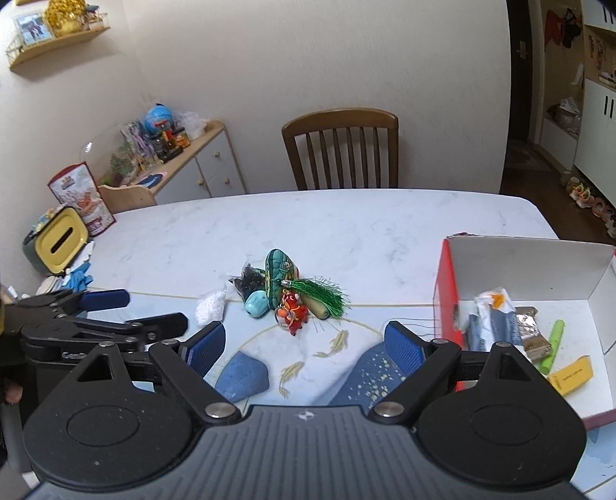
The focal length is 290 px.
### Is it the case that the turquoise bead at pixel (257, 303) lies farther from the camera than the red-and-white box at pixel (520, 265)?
yes

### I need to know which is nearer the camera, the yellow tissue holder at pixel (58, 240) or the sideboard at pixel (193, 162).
the yellow tissue holder

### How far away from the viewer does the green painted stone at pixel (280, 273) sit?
0.375 metres

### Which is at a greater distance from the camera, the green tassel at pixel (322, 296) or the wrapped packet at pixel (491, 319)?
the green tassel

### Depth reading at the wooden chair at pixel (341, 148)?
1.114 metres

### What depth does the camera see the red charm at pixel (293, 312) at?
0.364 metres

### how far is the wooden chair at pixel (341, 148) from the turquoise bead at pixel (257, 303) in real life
0.909 metres

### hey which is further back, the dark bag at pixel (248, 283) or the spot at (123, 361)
the dark bag at pixel (248, 283)

